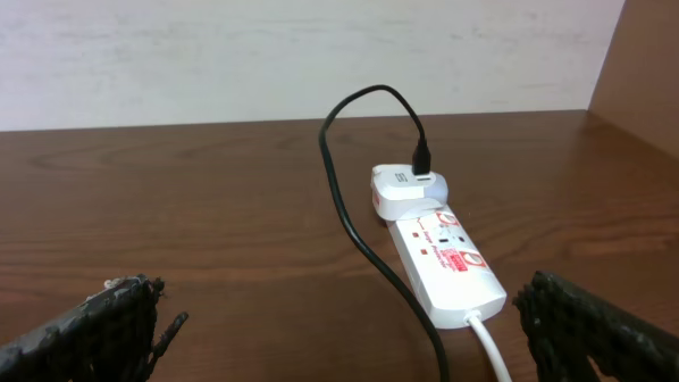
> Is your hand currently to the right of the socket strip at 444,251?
no
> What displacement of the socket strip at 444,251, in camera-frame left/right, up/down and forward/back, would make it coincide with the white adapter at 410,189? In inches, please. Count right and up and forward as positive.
-0.9, 2.1, 1.1
